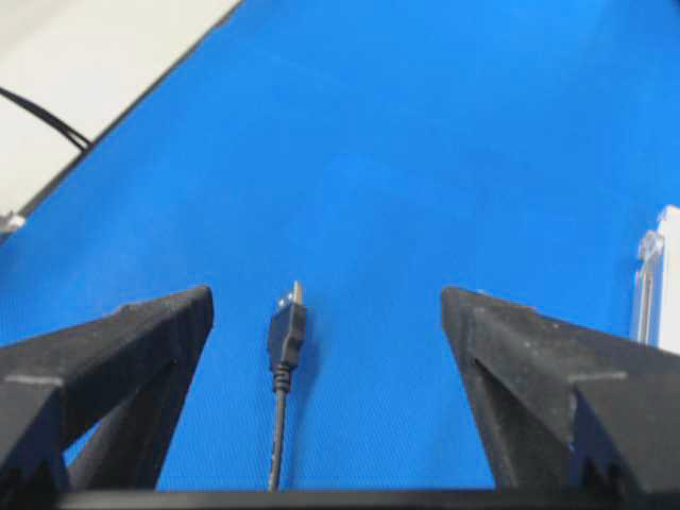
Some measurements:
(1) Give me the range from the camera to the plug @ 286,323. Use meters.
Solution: 0.269 m.
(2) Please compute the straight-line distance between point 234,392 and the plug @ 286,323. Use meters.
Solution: 0.033 m.
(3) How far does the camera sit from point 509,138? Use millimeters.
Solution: 382 mm.
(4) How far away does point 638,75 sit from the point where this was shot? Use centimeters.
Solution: 43.5 cm.
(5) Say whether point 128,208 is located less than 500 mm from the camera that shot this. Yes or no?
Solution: Yes.
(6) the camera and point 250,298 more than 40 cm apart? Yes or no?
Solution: No.
